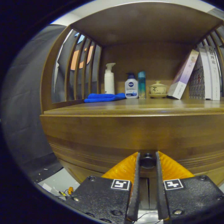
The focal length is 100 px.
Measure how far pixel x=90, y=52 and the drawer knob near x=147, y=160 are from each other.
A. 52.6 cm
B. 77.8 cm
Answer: A
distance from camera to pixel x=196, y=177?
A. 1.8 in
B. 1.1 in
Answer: A
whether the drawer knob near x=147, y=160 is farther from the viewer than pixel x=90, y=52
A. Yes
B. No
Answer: B
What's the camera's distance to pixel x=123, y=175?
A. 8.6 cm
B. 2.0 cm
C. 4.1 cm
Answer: A
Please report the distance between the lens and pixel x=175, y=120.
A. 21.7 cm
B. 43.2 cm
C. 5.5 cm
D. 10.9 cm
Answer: D
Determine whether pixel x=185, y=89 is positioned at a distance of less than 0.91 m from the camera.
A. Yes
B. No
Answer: A
